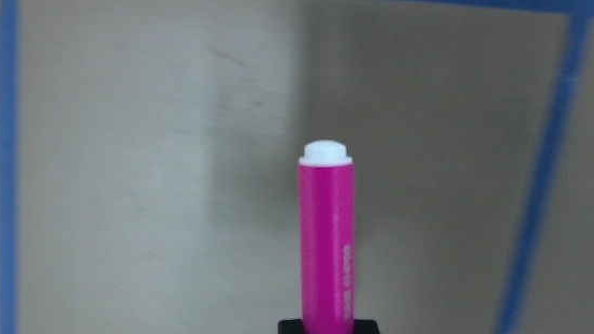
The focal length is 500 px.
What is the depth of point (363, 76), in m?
0.211
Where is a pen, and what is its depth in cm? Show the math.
Position in the image: (327, 170)
Edge pixels: (302, 284), (352, 284)
Size in the image = 352 - 302 = 50 px
Physical size ≈ 1.5 cm
Distance = focal length * physical size / size in the image = 500 * 1.5 / 50 = 15.0 cm
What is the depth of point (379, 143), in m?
0.218
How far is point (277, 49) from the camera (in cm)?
20.7
